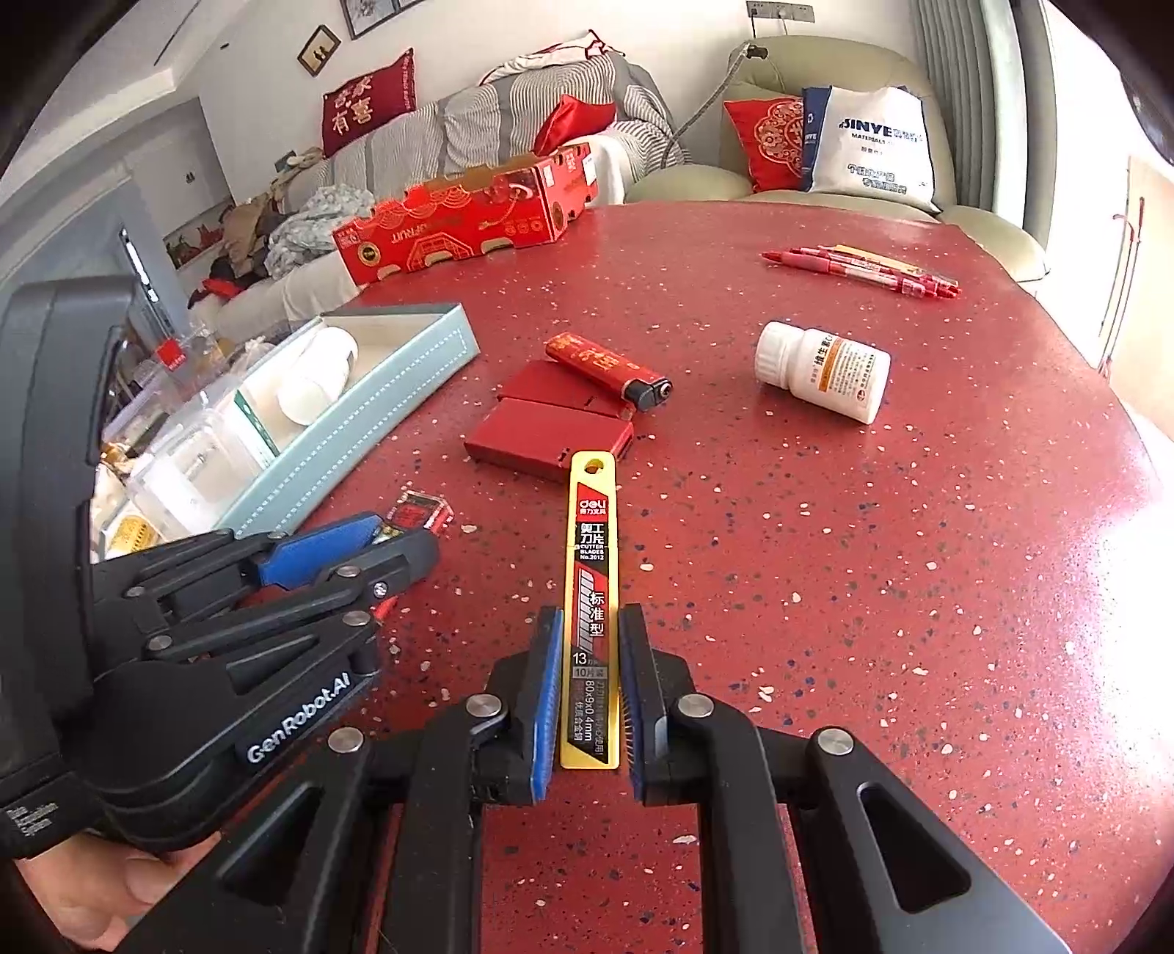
Question: Guess how far the yellow cutter-blade case is from the lens. Round it. Tell me briefly.
Answer: Somewhere near 12 cm.

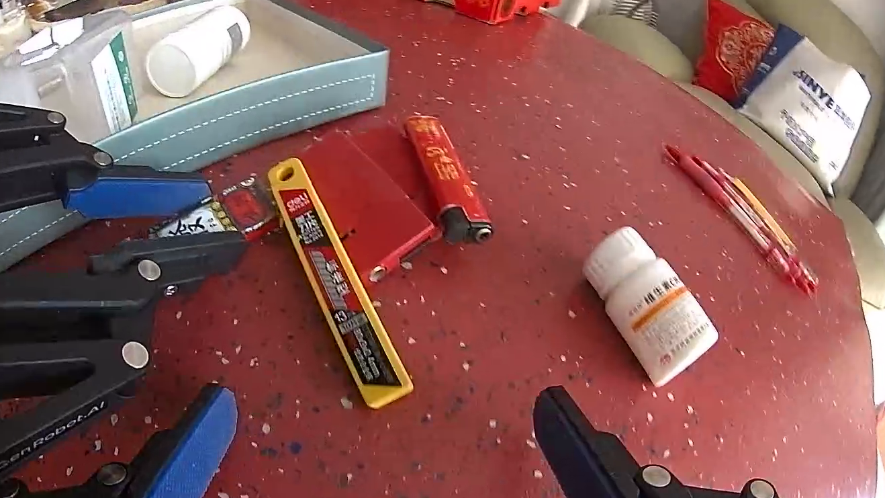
Question: Guess how far the pill bottle is from the lens. Round it. Tell me briefly.
Answer: Somewhere near 13 cm.

